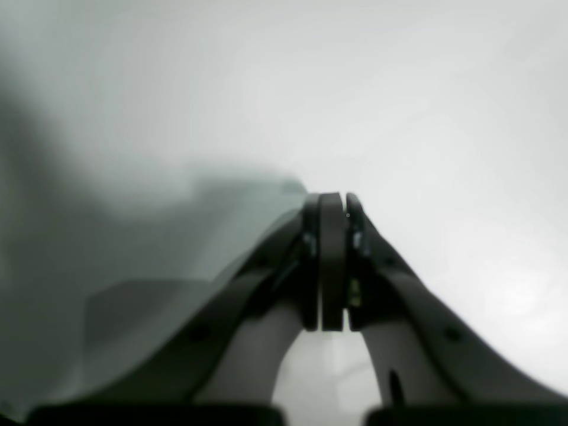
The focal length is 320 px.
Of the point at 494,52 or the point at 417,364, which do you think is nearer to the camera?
the point at 417,364

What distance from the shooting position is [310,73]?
0.144 m

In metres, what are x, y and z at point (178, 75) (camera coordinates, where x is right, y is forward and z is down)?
(-0.045, 0.146, -0.059)

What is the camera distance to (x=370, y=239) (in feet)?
0.297

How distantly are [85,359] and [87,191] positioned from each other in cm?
7.2

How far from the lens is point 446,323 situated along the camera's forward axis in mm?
60

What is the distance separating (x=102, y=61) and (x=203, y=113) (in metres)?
0.046

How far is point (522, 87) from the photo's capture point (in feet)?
0.461

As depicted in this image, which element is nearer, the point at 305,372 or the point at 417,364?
the point at 417,364

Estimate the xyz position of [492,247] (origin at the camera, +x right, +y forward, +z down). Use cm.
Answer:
(10.1, 14.3, 1.7)

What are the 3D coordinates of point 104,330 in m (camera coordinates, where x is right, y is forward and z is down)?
(-0.076, 0.148, 0.050)

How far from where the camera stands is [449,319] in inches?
2.40

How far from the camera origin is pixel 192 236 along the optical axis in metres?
0.146

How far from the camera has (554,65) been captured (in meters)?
0.139

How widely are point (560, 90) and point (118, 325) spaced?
232mm

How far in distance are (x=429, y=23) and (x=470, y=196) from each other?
0.083 metres

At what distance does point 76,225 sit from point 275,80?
10.6cm

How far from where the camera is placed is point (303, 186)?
5.69 inches

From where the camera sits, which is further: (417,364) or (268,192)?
(268,192)

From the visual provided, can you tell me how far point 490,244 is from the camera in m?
0.143

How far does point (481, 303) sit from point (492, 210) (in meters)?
0.045
